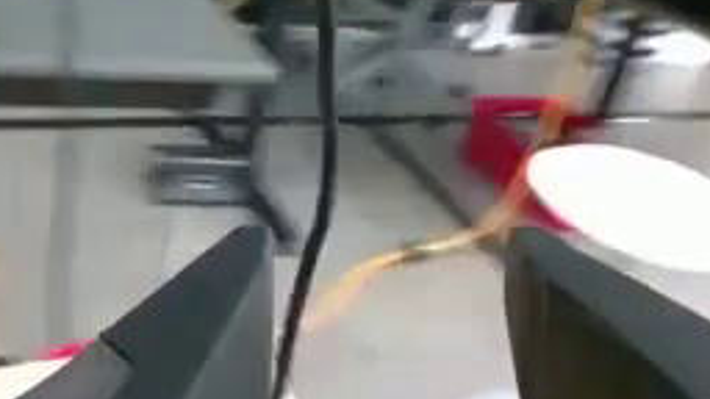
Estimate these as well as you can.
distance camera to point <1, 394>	0.70 metres
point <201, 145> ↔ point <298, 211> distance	0.35 metres
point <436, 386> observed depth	2.10 metres
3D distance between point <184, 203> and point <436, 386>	0.87 metres
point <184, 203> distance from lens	2.49 metres
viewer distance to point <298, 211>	2.61 metres
